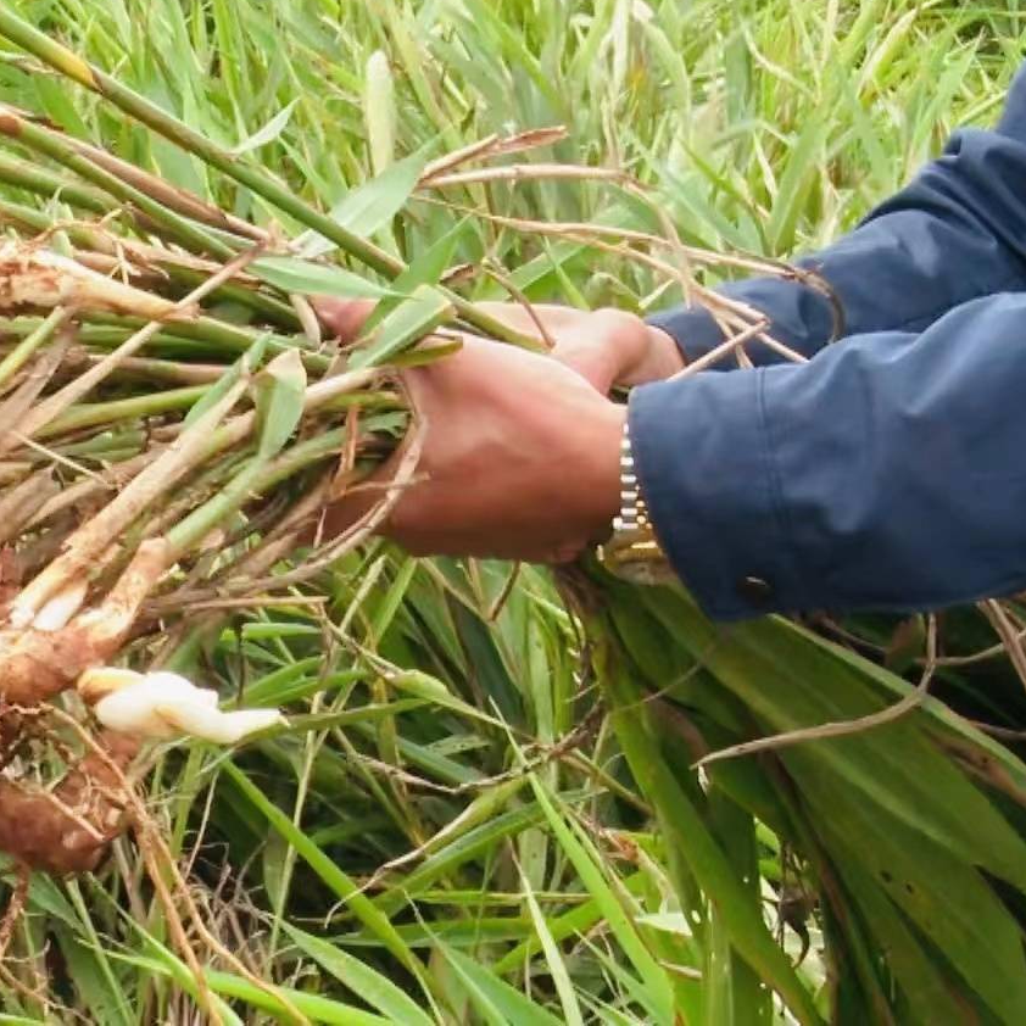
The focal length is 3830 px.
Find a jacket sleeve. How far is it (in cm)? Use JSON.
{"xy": [940, 228], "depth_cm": 177.7}
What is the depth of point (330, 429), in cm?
154.2
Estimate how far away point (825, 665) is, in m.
1.637
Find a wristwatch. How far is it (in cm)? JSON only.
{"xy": [635, 530], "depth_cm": 151.4}
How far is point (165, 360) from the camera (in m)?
1.577
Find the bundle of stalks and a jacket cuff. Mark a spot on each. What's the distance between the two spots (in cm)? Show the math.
Bundle of stalks: pixel (109, 474), depth ≈ 150.8 cm
Jacket cuff: pixel (715, 490), depth ≈ 146.7 cm
Difference across the image ≈ 23.4 cm
Depth difference = 150.8 - 146.7 = 4.1 cm
Distance = sqrt(difference across the image^2 + depth difference^2) = sqrt(23.4^2 + 4.1^2) = 23.8 cm
